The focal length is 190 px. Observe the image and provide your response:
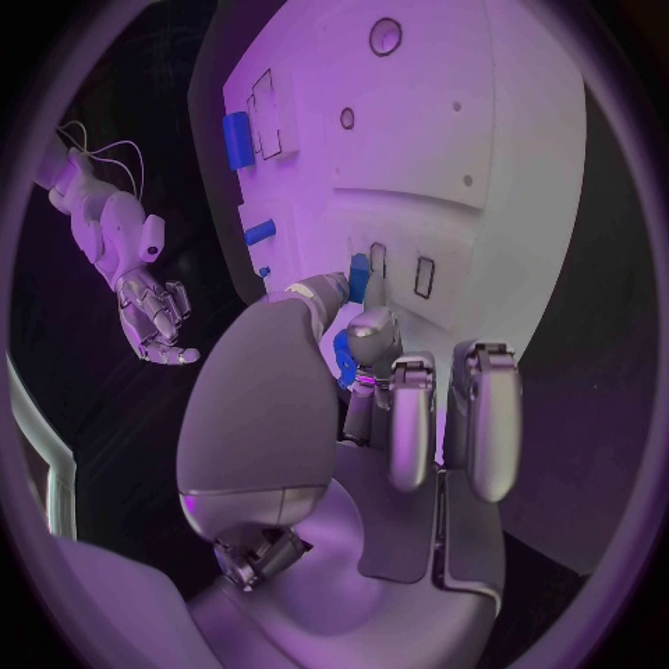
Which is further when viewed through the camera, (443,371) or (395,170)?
(443,371)

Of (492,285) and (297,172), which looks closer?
(492,285)

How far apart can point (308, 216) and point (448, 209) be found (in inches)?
5.38

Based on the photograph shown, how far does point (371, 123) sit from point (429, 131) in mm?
38

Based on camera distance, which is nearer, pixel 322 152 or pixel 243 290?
pixel 322 152

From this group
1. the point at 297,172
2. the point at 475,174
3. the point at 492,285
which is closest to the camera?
the point at 475,174

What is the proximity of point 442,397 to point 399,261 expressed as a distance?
0.358ft

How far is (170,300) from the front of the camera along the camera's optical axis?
219 mm

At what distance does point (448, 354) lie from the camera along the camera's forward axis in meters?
0.137

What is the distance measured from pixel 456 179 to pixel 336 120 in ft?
0.291

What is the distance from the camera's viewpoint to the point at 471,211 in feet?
0.268

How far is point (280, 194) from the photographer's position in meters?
0.197

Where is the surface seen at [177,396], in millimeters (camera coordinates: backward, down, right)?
(-724, 251, -796)

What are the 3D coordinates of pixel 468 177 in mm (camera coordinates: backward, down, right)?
(-70, -63, 66)

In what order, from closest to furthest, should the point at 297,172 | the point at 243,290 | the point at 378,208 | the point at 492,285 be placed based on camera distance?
1. the point at 492,285
2. the point at 378,208
3. the point at 297,172
4. the point at 243,290

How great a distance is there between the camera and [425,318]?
0.432ft

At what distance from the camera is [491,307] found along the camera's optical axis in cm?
9.6

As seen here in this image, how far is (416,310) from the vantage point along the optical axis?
135 mm

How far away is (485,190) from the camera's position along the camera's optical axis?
68 mm

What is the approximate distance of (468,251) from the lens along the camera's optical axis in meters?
0.090

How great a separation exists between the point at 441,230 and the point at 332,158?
0.296 feet

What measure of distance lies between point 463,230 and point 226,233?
0.536 m

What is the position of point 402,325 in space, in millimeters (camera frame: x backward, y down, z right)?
(-161, -6, 55)
